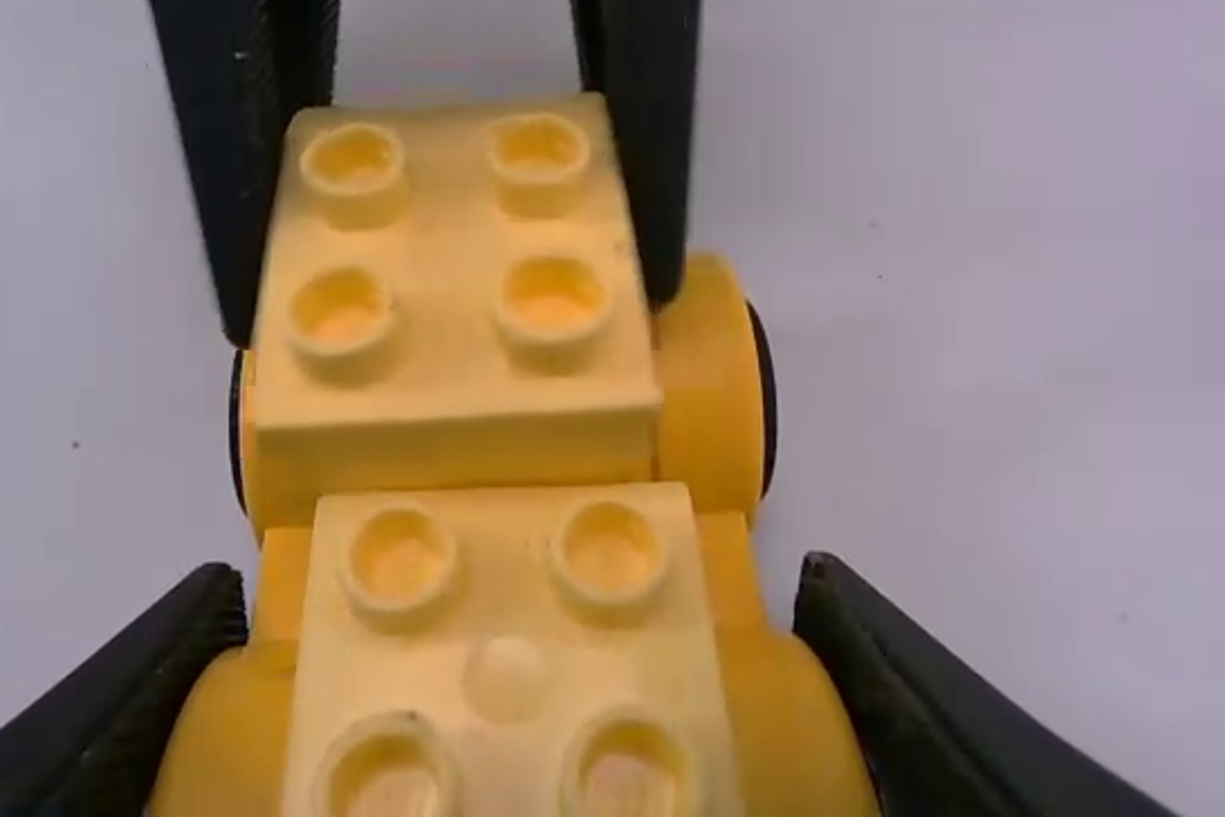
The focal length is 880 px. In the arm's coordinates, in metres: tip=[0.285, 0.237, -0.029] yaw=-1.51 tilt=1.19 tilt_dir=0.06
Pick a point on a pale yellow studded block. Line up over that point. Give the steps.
Pale yellow studded block: pixel (474, 268)
Spot straight below the gripper: (515, 611)
Gap right in the picture ≈ -0.003 m
Gap up in the picture ≈ 0.017 m
Picture right, in the arm's axes = (cos(yaw), sin(yaw)) = (cos(-1.51), sin(-1.51)) = (0.061, -0.998)
Picture up, in the arm's axes = (-sin(yaw), cos(yaw)) = (0.998, 0.061)
Move = gap right * picture right + gap up * picture up = -0.003 * (0.061, -0.998) + 0.017 * (0.998, 0.061) = (0.017, 0.004) m
Goal = tip + move = (0.285, 0.237) + (0.017, 0.004) = (0.302, 0.241) m
Distance to move = sqrt(0.017^2 + 0.004^2) = 0.017 m
Lined up before the move (within 0.02 m)? 0.017 < 0.02, so yes
